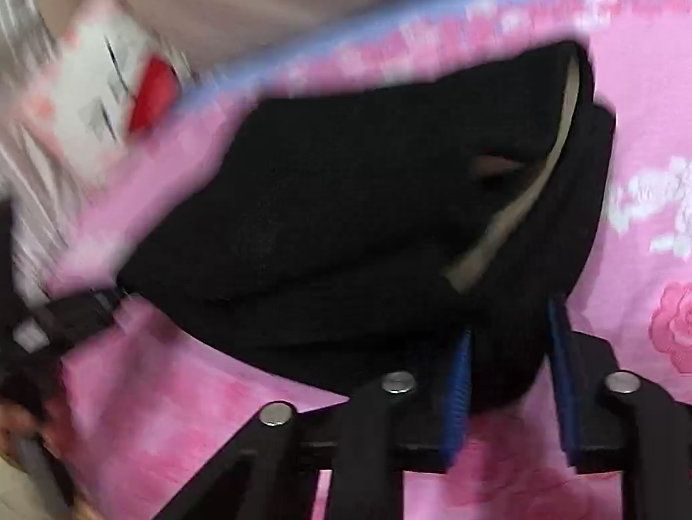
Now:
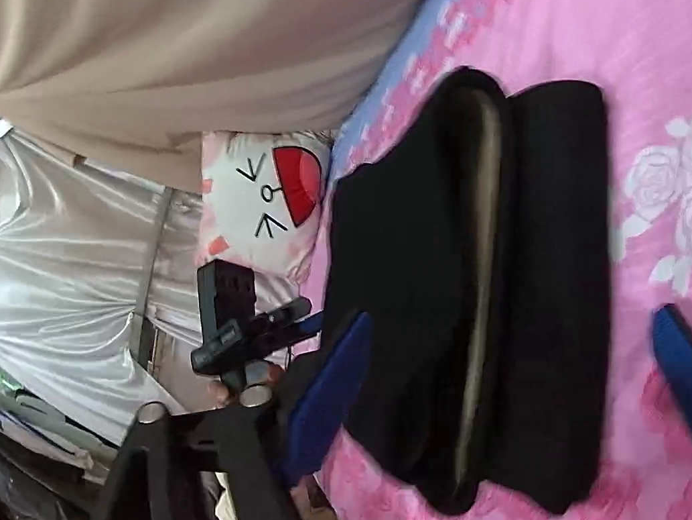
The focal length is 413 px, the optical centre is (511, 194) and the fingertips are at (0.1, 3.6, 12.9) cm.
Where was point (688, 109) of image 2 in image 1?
[688, 154]
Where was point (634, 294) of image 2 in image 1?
[636, 256]
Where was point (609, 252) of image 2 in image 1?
[609, 225]
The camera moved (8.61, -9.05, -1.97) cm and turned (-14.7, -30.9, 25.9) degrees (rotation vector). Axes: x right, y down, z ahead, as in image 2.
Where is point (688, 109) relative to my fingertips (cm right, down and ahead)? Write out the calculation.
Match in image 1: (688, 154)
Lens distortion: large, but it mostly cancels out here
Without the rotation = (688, 154) rotated by (14.7, 30.9, -25.9) degrees = (1017, -217)
Shift in x = 1017 − 688 = 329 px
Pixels from centre = 1017 − 511 = 506 px
Depth = (focal length × move right − pixels from centre × move ahead) ÷ shift = (413 × 8.61 − 506 × (-1.97)) ÷ 329 = (3555.93 − (-996.82)) ÷ 329 = 4552.75 ÷ 329 = 13.8 cm
Right of the camera ≈ 6.5 cm
Down from the camera ≈ -3.1 cm
Offset = (right, down, depth) − fingertips = (6.5, -3.1, 13.8) − (0.1, 3.6, 12.9) = (6.4, -6.7, 0.9) cm
Between the fingers? no
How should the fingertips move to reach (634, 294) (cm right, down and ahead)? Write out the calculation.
Match in image 1: (636, 256)
Lens distortion: small
Without the rotation = (636, 256) rotated by (14.7, 30.9, -25.9) degrees = (958, -2)
Shift in x = 958 − 634 = 324 px
Pixels from centre = 958 − 511 = 447 px
Depth = (focal length × move right − pixels from centre × move ahead) ÷ shift = (413 × 8.61 − 447 × (-1.97)) ÷ 324 = (3555.93 − (-880.59)) ÷ 324 = 4436.52 ÷ 324 = 13.7 cm
Right of the camera ≈ 4.3 cm
Down from the camera ≈ 3.5 cm
Offset = (right, down, depth) − fingertips = (4.3, 3.5, 13.7) − (0.1, 3.6, 12.9) = (4.2, -0.1, 0.8) cm
Between the fingers? maybe
